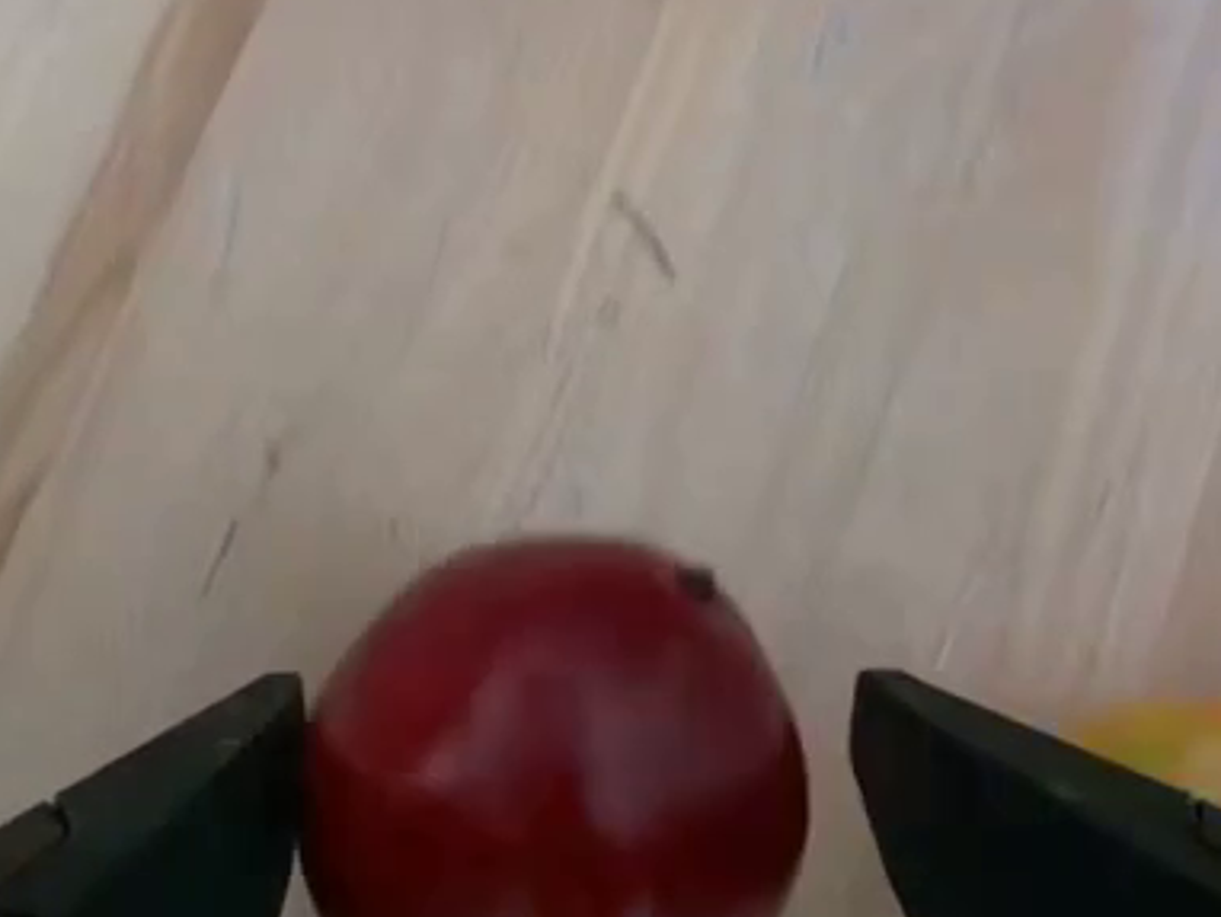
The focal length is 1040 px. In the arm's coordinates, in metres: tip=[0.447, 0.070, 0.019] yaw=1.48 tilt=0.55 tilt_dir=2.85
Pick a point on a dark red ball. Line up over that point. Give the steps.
Dark red ball: pixel (554, 793)
Where the gripper would land: (576, 709)
Gap right in the picture ≈ -0.006 m
Gap up in the picture ≈ -0.007 m
Picture right, in the arm's axes = (cos(yaw), sin(yaw)) = (cos(1.48), sin(1.48)) = (0.091, 0.996)
Picture up, in the arm's axes = (-sin(yaw), cos(yaw)) = (-0.996, 0.091)
Move = gap right × picture right + gap up × picture up = -0.006 × (0.091, 0.996) + (-0.007) × (-0.996, 0.091) = (0.006, -0.007) m
Target = tip + move = (0.447, 0.070) + (0.006, -0.007) = (0.453, 0.063) m
Distance to move = √(0.006² + (-0.007)²) = 0.009 m
Already lined up (within 0.02 m)? 0.009 < 0.02, so yes
